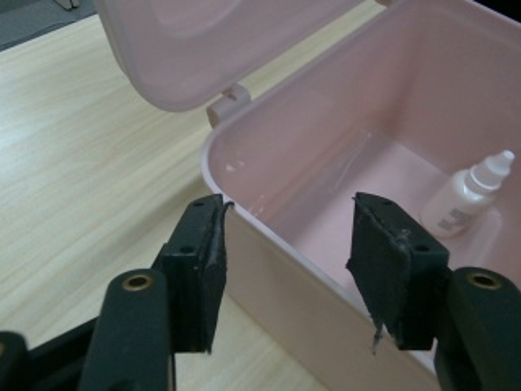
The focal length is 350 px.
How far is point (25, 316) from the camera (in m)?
0.22
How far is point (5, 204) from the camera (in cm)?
25.7
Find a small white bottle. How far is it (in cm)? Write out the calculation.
Position in the image: (468, 191)
Opposite edges: (454, 176), (486, 206)
Size in the image = √((486 − 454)² + (206 − 176)²) = 44 px
Physical size ≈ 2.8 cm
Depth = focal length × physical size / size in the image = 350 × 2.8 / 44 = 22.3 cm
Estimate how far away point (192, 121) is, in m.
0.32
